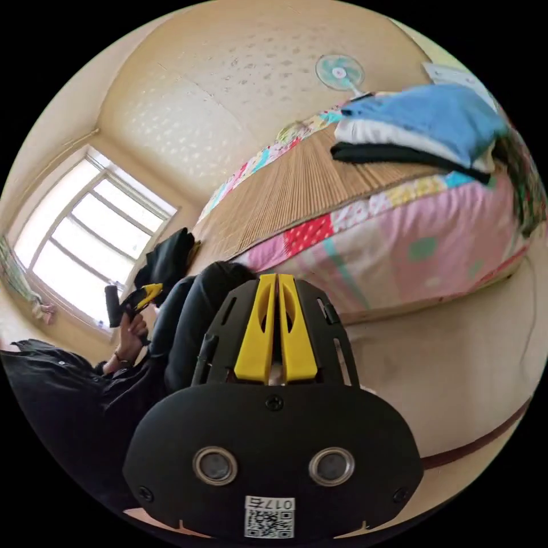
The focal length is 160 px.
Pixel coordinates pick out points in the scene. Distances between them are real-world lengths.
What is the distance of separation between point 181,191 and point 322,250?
2946 millimetres

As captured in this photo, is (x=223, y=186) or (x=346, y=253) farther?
(x=223, y=186)

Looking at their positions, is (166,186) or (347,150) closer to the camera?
(347,150)

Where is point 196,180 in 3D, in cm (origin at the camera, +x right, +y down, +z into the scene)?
(-122.3, -157.8, 210.9)

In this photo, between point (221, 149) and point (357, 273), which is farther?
point (221, 149)

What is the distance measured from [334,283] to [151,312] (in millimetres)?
2150

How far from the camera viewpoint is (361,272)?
371mm

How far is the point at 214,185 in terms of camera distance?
218.4 centimetres

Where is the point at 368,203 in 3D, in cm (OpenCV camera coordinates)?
(20.8, -16.4, 28.8)

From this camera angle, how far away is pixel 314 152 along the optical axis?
604 millimetres

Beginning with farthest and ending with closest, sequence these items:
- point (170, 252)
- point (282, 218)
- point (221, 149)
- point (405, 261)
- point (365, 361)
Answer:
1. point (221, 149)
2. point (170, 252)
3. point (365, 361)
4. point (282, 218)
5. point (405, 261)

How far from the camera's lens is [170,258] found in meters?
0.909

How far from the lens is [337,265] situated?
1.250 feet

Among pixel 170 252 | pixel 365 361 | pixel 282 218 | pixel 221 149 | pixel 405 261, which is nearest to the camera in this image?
pixel 405 261

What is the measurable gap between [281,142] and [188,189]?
183.9 cm

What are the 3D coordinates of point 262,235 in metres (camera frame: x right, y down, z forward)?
(-0.030, -0.136, 0.487)

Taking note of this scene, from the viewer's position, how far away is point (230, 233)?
71.6 centimetres

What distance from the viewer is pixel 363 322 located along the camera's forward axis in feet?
2.441

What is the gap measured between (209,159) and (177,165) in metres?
0.600

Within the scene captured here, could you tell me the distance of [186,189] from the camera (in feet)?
7.344

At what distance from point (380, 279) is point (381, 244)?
0.123 m

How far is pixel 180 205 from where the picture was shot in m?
2.276

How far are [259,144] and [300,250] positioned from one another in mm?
2046
